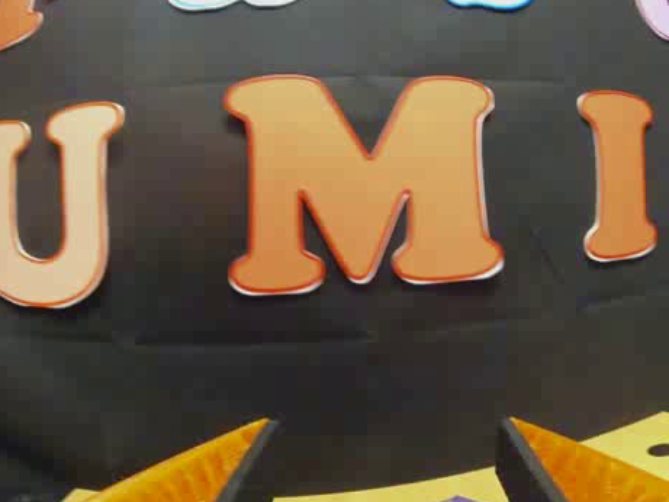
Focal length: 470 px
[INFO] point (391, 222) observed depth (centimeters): 63.5
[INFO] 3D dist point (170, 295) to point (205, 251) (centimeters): 9.0
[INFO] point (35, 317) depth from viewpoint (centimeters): 63.1
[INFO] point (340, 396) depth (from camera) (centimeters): 66.5
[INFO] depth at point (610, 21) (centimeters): 68.2
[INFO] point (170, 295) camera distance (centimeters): 64.1
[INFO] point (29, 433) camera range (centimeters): 63.9
